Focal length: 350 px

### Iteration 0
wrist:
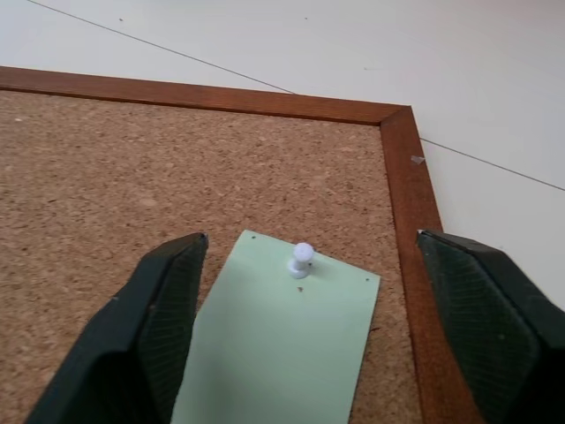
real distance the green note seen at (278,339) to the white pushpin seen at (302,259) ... 2.5 cm.
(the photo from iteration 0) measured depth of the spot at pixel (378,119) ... 17.4 cm.
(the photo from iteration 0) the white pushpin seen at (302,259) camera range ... 11.0 cm.

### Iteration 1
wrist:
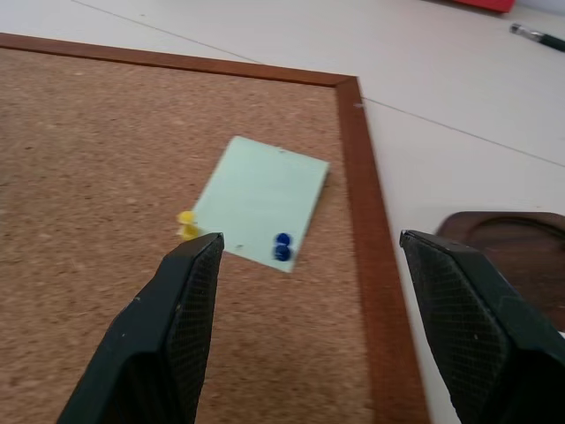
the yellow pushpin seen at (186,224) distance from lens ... 14.2 cm.
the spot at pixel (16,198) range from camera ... 15.2 cm.
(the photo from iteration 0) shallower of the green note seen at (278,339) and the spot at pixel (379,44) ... The green note seen at (278,339).

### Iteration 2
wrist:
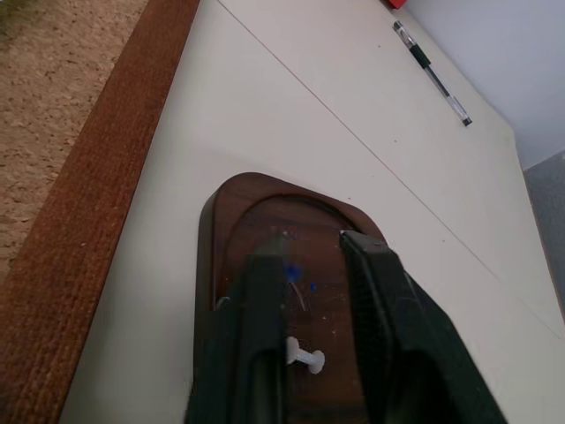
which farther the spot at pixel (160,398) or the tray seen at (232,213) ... The tray seen at (232,213).
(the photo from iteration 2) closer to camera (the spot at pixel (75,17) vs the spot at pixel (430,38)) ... The spot at pixel (75,17).
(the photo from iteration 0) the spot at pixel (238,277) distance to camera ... 11.6 cm.
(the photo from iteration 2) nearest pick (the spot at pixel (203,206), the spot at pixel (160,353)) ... The spot at pixel (160,353).
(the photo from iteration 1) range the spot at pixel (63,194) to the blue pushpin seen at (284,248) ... 10.4 cm.
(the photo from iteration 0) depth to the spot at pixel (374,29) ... 26.6 cm.
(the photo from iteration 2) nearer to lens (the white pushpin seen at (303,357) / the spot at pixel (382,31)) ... The white pushpin seen at (303,357).
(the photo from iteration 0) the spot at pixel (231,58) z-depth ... 22.6 cm.
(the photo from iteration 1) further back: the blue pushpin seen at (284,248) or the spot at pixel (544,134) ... The spot at pixel (544,134).
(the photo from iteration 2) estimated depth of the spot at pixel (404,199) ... 22.3 cm.
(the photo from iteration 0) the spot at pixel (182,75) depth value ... 21.0 cm.
